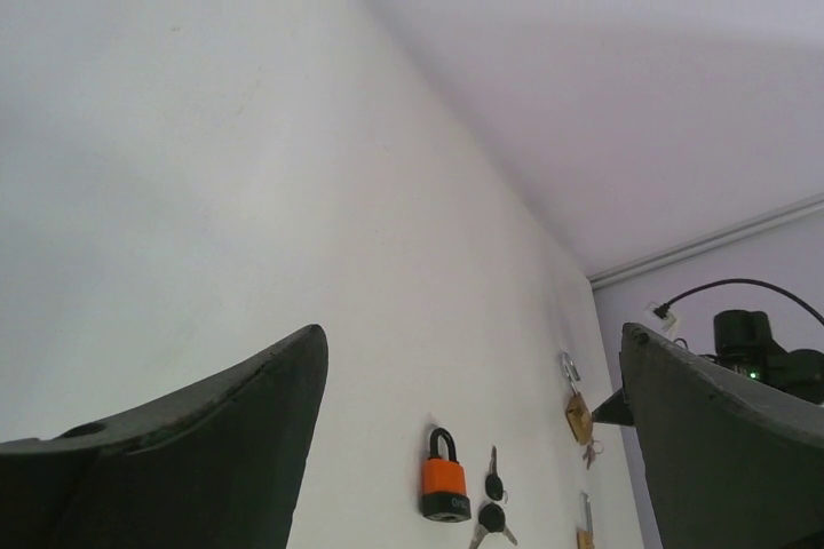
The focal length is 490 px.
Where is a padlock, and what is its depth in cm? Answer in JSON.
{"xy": [444, 502], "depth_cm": 37.1}
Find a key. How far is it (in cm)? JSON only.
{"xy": [494, 485], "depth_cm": 46.8}
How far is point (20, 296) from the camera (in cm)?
20.9
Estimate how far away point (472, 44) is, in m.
0.64
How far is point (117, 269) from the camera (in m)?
0.25
